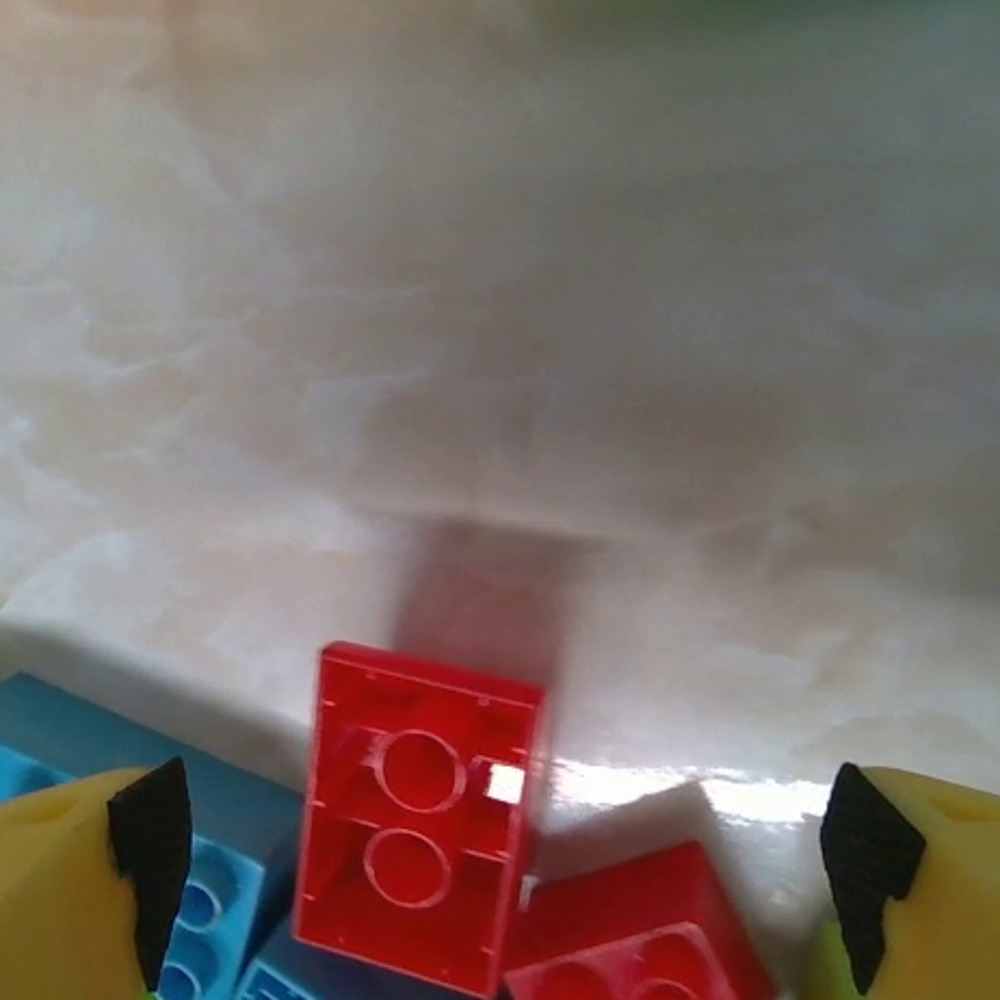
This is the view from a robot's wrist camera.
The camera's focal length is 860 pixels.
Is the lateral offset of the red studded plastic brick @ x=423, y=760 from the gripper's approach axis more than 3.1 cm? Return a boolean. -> False
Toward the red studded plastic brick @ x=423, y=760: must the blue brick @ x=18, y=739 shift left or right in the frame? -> Right.
